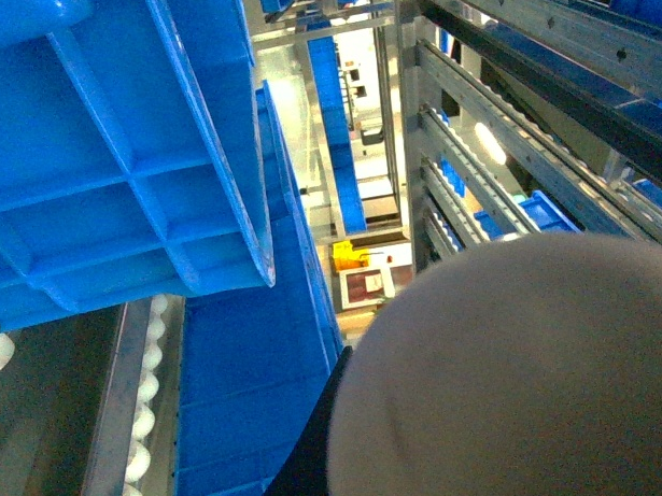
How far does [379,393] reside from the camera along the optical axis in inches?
2.92

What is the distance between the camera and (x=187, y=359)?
1.582ft

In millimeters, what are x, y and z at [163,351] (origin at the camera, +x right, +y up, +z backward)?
(-181, -112, -470)

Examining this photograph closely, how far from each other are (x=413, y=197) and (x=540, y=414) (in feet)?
3.666

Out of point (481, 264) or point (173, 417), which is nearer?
point (481, 264)

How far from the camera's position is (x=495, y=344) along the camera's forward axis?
0.065 meters

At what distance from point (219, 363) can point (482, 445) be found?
0.449 metres

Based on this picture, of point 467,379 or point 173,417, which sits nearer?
point 467,379

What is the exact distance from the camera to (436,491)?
0.061 metres

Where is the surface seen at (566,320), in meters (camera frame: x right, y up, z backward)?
(0.035, -0.011, -0.063)

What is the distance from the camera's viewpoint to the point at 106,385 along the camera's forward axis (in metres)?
0.302

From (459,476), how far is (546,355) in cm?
2.2

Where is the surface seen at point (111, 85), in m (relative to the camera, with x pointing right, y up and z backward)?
(-0.061, 0.046, -0.124)

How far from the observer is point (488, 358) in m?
0.065

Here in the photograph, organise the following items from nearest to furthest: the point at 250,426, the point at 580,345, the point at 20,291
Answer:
the point at 580,345, the point at 20,291, the point at 250,426

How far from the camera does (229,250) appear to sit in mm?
172

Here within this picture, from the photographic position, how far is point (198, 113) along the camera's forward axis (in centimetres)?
13.0

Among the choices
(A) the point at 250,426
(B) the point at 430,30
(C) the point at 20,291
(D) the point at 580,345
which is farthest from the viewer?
(B) the point at 430,30

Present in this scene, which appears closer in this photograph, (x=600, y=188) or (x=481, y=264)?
(x=481, y=264)

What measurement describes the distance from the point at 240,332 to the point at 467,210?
2.114 feet

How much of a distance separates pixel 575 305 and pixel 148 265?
5.87 inches

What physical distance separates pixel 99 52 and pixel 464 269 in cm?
11.0

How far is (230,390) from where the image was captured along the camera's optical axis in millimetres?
448
